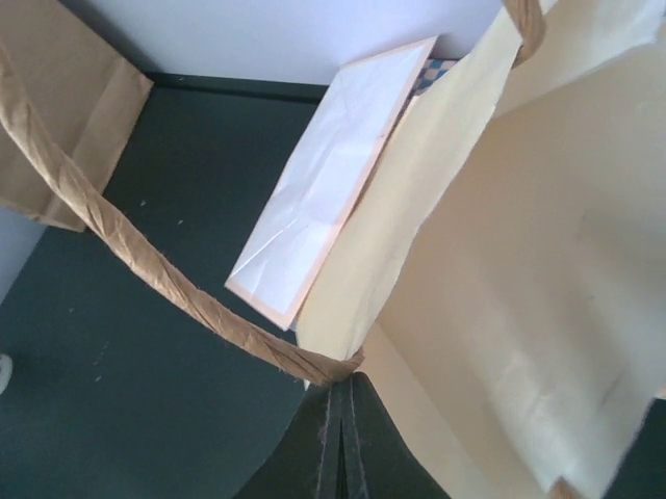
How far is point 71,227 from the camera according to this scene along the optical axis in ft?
1.874

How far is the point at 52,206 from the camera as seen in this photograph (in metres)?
0.540

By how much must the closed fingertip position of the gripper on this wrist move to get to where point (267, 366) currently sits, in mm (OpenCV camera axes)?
(-60, 76, 287)

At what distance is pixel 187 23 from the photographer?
50.6 centimetres

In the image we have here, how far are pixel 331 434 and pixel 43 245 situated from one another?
27.81 inches

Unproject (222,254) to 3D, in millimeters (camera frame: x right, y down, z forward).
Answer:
(-120, 4, 457)

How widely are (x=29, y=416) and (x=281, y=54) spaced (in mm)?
537

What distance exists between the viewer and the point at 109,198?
0.587 meters

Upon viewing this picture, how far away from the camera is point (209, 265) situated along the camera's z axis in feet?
1.504

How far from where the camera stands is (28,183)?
511mm

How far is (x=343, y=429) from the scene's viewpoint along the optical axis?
68mm

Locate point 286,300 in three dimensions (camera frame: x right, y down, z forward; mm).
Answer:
(-33, 40, 324)

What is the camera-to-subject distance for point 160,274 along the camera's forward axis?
7.6 cm

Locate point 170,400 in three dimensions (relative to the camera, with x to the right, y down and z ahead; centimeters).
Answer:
(-16.3, 15.4, 41.5)

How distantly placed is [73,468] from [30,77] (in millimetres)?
464

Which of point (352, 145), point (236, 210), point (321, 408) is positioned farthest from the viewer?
point (236, 210)

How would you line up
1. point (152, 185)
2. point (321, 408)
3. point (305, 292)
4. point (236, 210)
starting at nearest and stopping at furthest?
point (321, 408) → point (305, 292) → point (236, 210) → point (152, 185)

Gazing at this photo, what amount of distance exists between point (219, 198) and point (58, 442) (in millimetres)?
334

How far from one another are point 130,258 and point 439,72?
35.4 centimetres

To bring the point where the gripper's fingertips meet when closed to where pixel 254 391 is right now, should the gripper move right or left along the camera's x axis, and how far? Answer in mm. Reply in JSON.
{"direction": "left", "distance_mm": 72}

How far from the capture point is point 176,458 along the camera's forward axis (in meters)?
0.388

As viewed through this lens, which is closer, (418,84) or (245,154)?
(418,84)

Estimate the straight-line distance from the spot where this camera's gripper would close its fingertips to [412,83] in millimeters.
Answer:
298

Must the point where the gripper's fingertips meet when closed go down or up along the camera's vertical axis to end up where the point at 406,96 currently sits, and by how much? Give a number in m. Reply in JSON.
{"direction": "up", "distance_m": 0.158}

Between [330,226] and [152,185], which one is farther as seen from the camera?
[152,185]

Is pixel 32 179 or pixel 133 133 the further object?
pixel 133 133

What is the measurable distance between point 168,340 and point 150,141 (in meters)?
0.312
